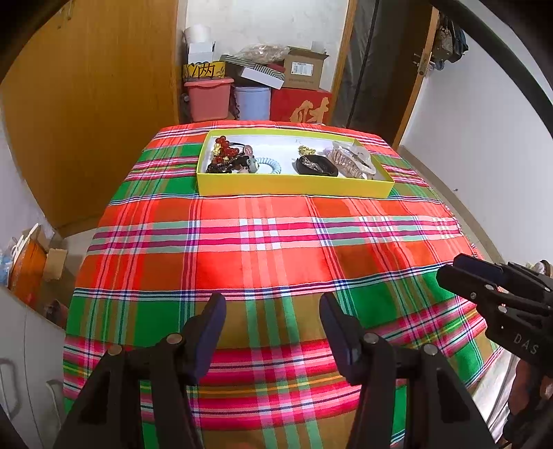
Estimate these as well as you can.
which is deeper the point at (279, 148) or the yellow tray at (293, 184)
the point at (279, 148)
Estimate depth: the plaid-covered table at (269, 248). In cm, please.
21.3 cm
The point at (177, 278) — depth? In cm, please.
17.9 cm
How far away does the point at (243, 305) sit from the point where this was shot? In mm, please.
173 mm
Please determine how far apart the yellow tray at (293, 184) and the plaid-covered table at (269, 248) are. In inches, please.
3.7 in
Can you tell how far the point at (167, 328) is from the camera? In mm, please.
149 mm
